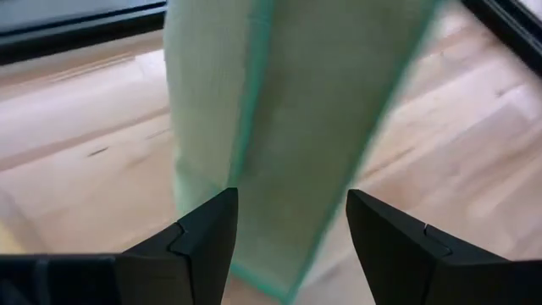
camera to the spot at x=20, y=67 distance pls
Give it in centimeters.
22
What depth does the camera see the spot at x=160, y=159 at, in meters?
0.21
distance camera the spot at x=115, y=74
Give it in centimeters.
23
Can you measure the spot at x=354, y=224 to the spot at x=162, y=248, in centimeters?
6
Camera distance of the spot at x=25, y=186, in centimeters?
19
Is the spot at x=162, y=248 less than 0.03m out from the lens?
No
